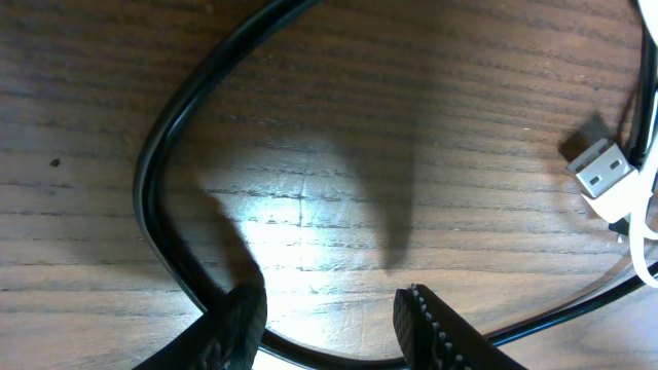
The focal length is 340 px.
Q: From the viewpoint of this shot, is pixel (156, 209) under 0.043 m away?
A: No
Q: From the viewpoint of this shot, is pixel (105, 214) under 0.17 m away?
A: Yes
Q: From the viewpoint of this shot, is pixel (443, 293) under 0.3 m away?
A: Yes
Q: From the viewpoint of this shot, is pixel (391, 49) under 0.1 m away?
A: Yes
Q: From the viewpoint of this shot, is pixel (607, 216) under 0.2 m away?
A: Yes
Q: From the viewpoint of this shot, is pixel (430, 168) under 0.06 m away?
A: No
